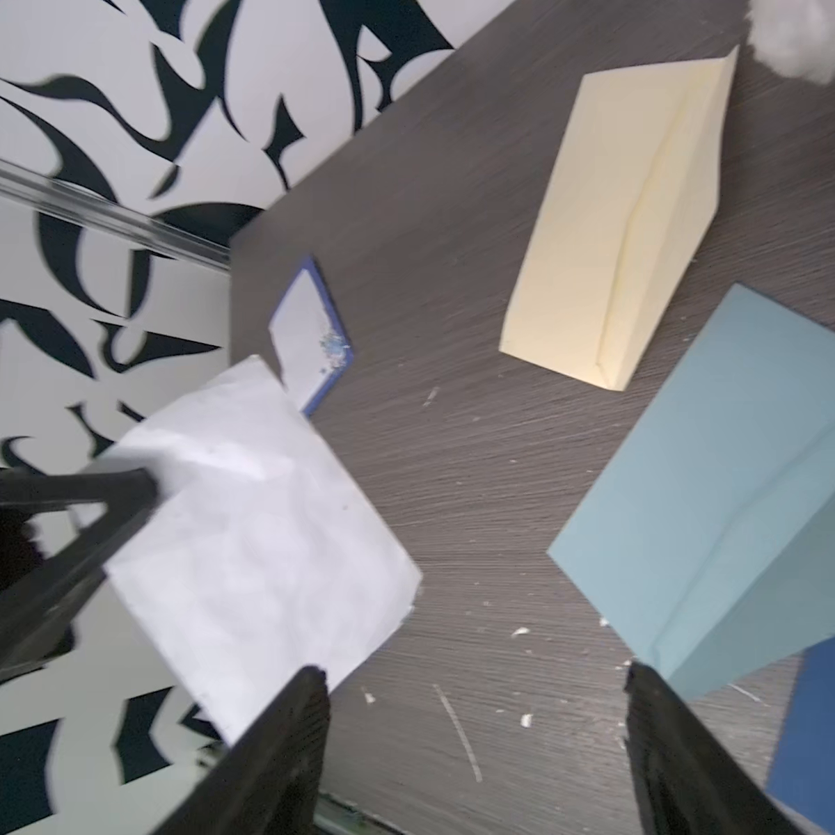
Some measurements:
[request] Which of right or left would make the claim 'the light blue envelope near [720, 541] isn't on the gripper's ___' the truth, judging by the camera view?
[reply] Left
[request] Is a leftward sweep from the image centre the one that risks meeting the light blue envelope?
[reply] No
